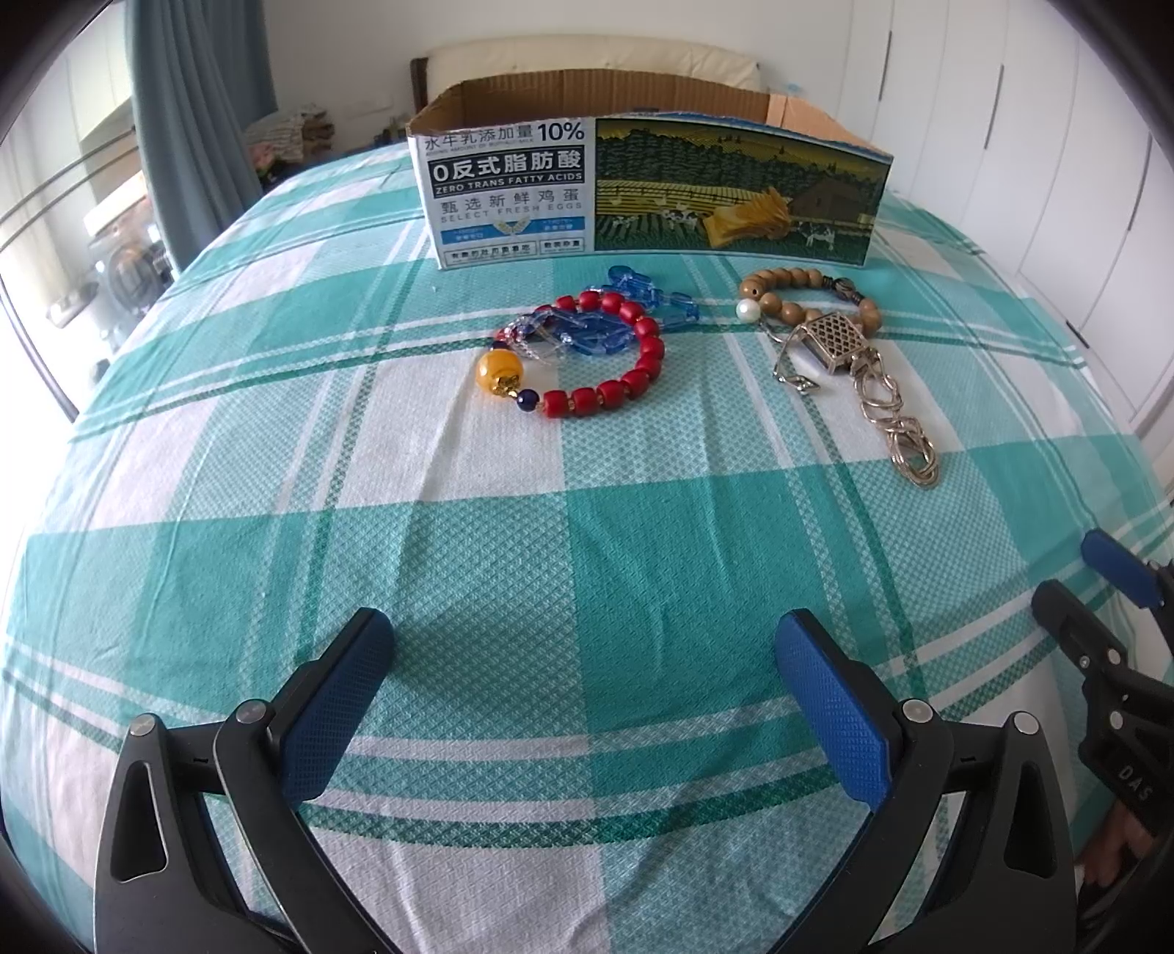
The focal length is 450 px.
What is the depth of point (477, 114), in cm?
28.1
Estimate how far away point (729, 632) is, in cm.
11.1
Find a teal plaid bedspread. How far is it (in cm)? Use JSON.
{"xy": [585, 759], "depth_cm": 9.3}
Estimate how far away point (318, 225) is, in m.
0.29
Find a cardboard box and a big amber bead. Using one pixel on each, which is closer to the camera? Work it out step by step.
Cardboard box: pixel (564, 160), depth ≈ 17.9 cm
Big amber bead: pixel (499, 369), depth ≈ 15.2 cm
Comparison: 15.2 < 17.9
Answer: big amber bead
